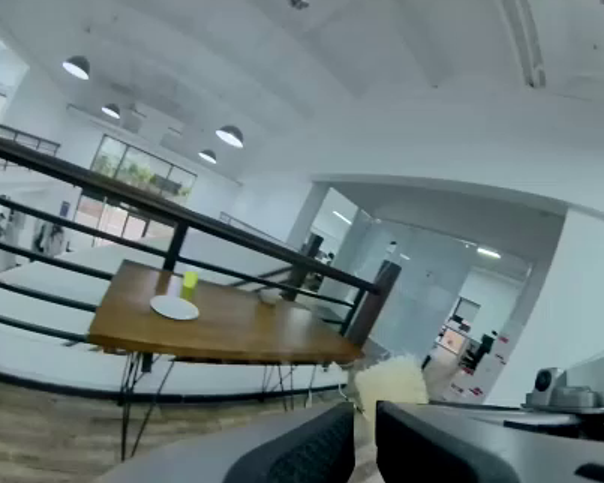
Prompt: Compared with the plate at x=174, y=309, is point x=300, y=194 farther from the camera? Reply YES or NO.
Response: YES

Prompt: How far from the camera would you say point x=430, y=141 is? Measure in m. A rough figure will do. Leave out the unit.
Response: 2.31

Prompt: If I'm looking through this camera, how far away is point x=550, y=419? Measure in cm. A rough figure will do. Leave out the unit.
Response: 5

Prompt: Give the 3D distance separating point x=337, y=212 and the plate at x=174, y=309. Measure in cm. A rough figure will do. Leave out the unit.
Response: 447

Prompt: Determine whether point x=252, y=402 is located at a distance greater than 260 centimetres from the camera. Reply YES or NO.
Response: NO

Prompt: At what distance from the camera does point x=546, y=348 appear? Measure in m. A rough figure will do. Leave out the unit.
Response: 0.76

